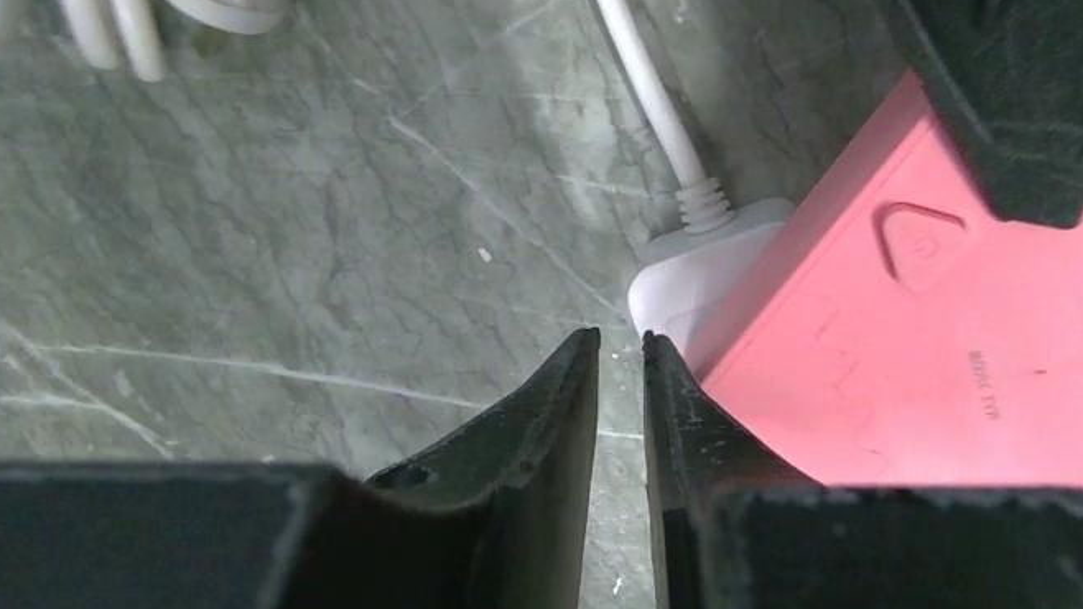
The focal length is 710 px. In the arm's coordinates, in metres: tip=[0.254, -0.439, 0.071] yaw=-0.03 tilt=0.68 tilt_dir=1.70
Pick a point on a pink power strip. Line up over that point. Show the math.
Pink power strip: at (940, 346)
Where the gripper would land: (639, 309)
Error right in the picture ≈ 0.062 m
Error up in the picture ≈ 0.005 m, ignoring height (the point only appears below the landing spot because of the viewpoint)
Picture right, in the arm's axes = (cos(yaw), sin(yaw)) = (cos(-0.03), sin(-0.03)) = (1.000, -0.030)
Picture up, in the arm's axes = (-sin(yaw), cos(yaw)) = (0.030, 1.000)
Move = error right × picture right + error up × picture up = 0.062 × (1.000, -0.030) + 0.005 × (0.030, 1.000) = (0.062, 0.003) m
Goal = tip + move = (0.254, -0.439) + (0.062, 0.003) = (0.316, -0.436) m
Length of the move = √(0.062² + 0.003²) = 0.062 m
Lined up to begin with (within 0.02 m)? 0.062 ≥ 0.02, so no
